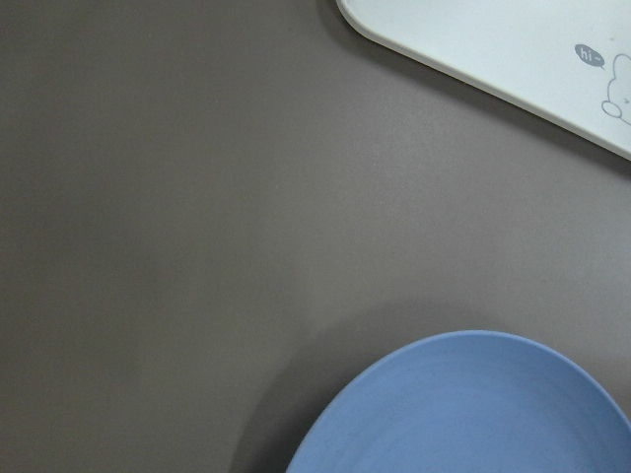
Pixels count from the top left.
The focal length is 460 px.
Operator: whats closer to the camera the point at x=260, y=250 or the point at x=586, y=346
Answer in a sentence.
Robot: Comparing the point at x=260, y=250 and the point at x=586, y=346, the smaller distance from the camera belongs to the point at x=260, y=250.
Operator: Depth estimate for the point at x=366, y=73, please. Answer in a sentence.
Robot: From where the picture was taken, the point at x=366, y=73 is about 285 mm away.
Operator: Is the point at x=556, y=39 further away from the camera than the point at x=477, y=414?
Robot: yep
Operator: What distance is the point at x=282, y=346 from the camera at? Answer in a sentence.
Robot: The camera sees the point at x=282, y=346 at a depth of 233 mm.
Operator: How far does the point at x=350, y=308 lie from the point of view of this shot? Answer in a sentence.
Robot: Seen from the camera, the point at x=350, y=308 lies at a depth of 248 mm.
